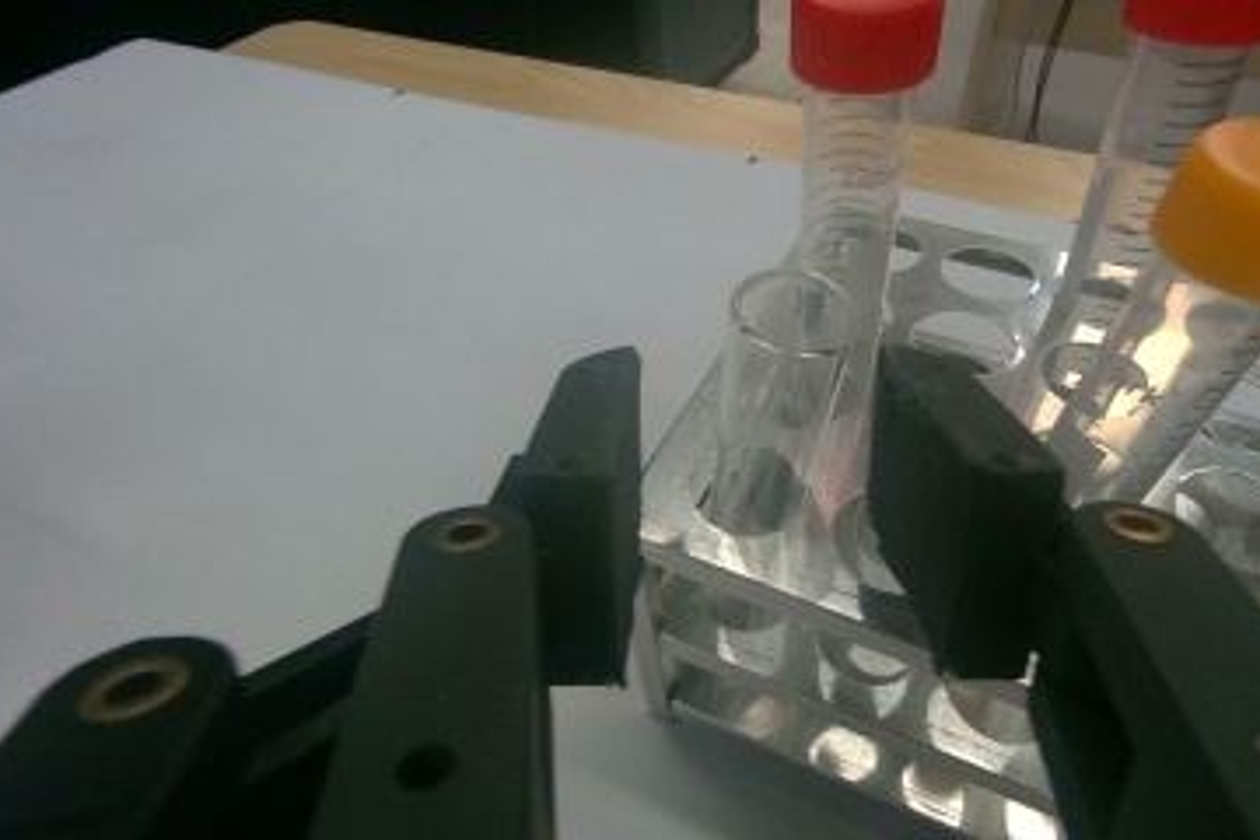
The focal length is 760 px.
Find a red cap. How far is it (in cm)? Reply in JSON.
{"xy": [866, 43], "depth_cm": 10.1}
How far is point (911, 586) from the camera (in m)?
0.089
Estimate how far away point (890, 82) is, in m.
0.104
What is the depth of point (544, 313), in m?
0.269
